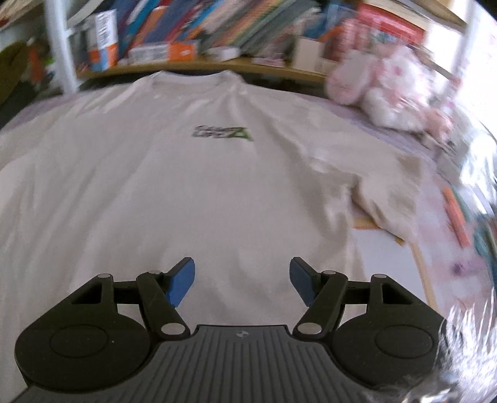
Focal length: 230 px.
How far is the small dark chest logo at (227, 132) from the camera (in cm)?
30.1
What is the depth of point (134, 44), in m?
0.401
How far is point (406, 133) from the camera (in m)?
0.375
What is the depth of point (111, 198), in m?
0.209
